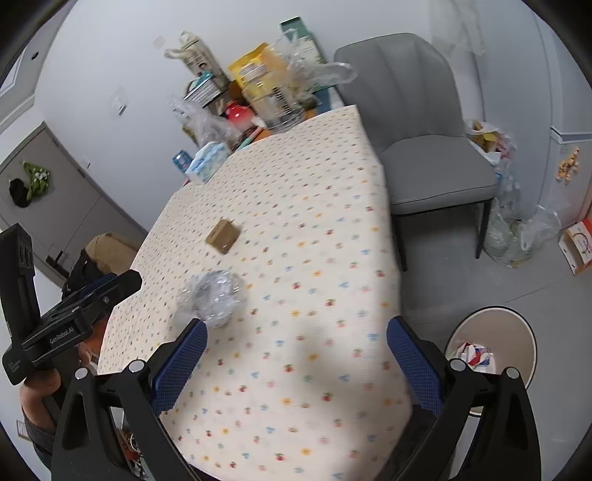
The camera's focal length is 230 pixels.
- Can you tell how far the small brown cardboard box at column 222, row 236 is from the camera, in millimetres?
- Roughly 334 millimetres
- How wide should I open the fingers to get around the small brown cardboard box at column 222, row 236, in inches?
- Roughly 1.5 inches
